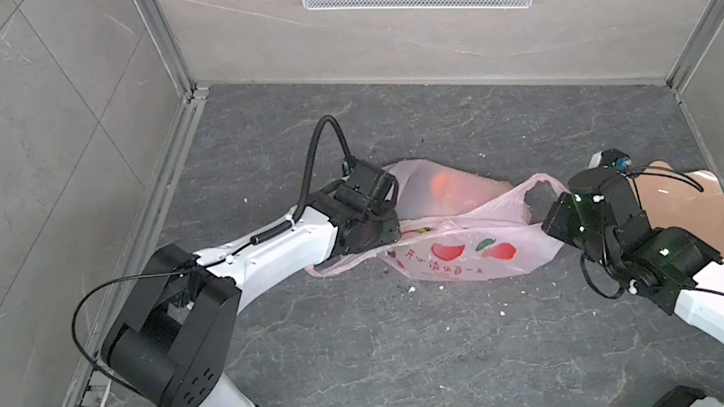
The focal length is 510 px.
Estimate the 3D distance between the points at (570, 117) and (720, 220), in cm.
35.9
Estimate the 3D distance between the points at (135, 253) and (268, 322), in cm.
32.8
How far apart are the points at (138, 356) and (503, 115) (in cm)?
87.9
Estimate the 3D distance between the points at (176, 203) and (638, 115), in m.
1.018
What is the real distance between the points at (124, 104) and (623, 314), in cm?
100.5
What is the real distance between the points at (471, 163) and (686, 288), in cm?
59.8
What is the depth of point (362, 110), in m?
1.187
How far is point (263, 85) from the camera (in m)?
1.239
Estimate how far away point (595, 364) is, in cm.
83.4
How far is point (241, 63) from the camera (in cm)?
122.1
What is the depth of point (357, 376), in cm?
82.1
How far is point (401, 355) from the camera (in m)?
0.839
